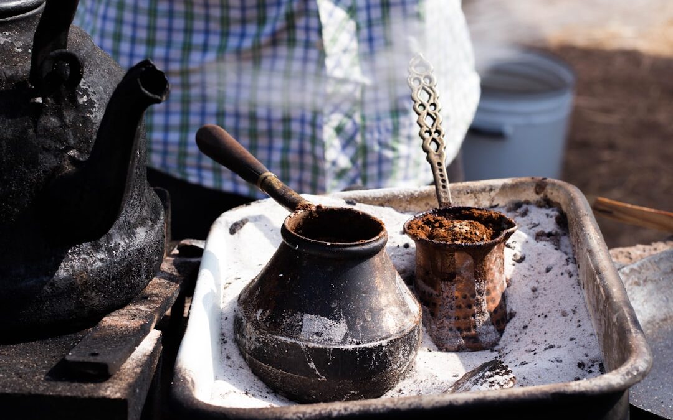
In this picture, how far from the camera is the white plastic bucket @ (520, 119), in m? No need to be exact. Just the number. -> 1.90
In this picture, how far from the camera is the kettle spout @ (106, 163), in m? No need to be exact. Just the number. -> 0.74
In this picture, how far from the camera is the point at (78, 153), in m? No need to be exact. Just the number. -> 0.77
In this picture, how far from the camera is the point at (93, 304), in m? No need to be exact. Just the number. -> 0.80
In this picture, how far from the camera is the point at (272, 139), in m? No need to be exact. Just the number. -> 1.24
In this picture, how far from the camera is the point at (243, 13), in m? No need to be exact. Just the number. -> 1.22
